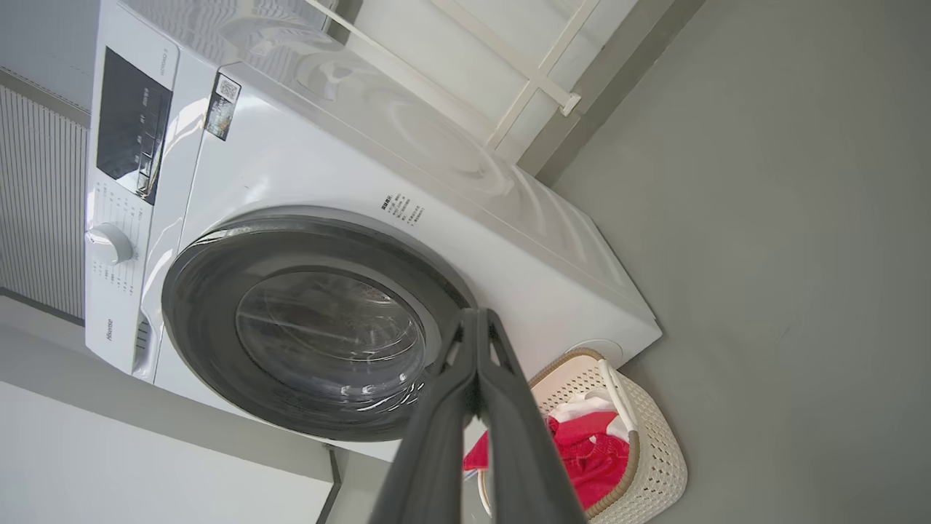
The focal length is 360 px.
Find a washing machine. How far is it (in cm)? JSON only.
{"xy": [308, 219], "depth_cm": 41.4}
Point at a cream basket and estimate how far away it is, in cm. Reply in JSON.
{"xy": [651, 486], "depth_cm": 41.7}
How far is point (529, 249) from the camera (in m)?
0.491
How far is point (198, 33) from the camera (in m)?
0.382
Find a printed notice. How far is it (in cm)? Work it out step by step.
Location: (398, 206)
Opposite edges: (385, 198), (420, 218)
Size in the image = sqrt((420 - 385)^2 + (218 - 198)^2) = 40 px
Real size: about 4.8 cm
Distance from the camera = focal length * real size / size in the image = 360 * 4.8 / 40 = 43.2 cm
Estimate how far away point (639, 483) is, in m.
0.406
